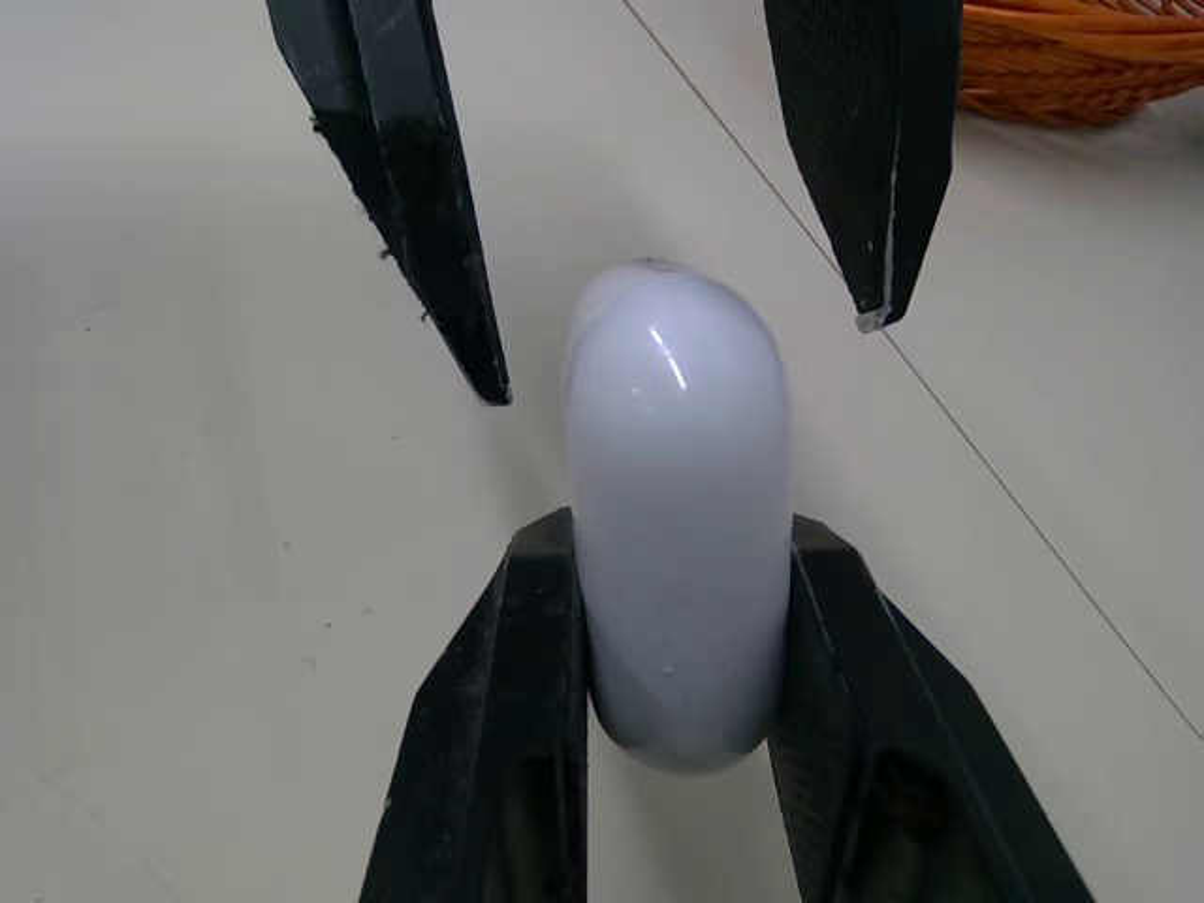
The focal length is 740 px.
Give your best guess for how wide the white earbud is.
Answer:
2.0 centimetres
What's the end-to-end length of the white earbud?
Answer:
5.0 centimetres
Give the depth of the white earbud relative to the camera.
Answer:
6.3 centimetres
